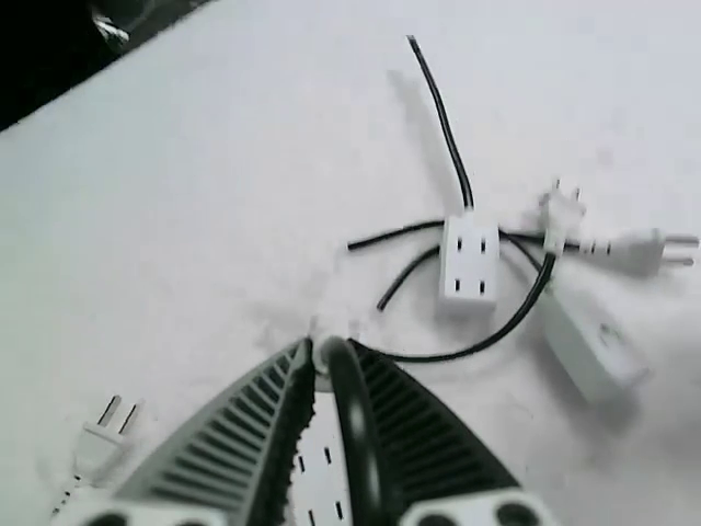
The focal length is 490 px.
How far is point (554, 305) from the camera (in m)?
0.23
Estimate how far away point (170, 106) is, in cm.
35.7
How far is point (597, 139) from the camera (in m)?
0.29
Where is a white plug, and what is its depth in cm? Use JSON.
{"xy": [471, 243], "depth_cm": 24.9}
